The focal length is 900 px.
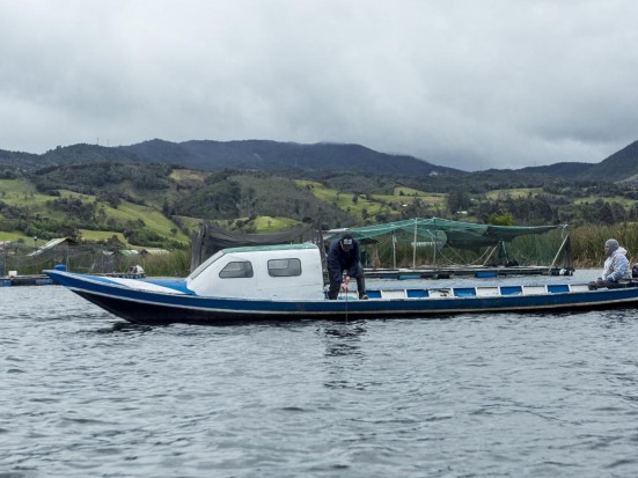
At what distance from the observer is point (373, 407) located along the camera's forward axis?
47.9ft

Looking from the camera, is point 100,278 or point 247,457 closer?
point 247,457

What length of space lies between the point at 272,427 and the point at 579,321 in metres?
17.8

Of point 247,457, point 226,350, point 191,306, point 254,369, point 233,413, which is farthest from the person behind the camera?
point 191,306

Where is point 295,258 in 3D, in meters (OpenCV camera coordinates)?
(-0.75, 0.64, 29.14)

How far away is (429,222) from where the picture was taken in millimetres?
49414

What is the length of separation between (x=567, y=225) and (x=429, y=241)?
8033mm

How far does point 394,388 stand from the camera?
16.4 m

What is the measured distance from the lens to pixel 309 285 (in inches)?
1136

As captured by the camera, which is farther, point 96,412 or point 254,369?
point 254,369

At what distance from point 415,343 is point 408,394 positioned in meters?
7.60

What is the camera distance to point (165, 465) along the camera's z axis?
1115 centimetres

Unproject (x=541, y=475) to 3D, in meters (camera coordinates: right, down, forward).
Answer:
(2.57, 2.73, 10.44)

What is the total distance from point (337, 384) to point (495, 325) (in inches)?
461

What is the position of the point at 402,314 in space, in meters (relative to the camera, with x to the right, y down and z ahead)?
(2.71, 2.45, 29.31)

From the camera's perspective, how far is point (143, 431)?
13.2 meters

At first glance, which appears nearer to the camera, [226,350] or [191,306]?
[226,350]

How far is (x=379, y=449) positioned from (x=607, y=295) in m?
20.9

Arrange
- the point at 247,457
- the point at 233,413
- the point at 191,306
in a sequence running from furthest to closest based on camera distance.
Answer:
1. the point at 191,306
2. the point at 233,413
3. the point at 247,457

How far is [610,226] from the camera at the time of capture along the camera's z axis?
6544cm

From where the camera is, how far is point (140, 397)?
16.0 m

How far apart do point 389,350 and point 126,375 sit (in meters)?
6.59

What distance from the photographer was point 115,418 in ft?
46.6
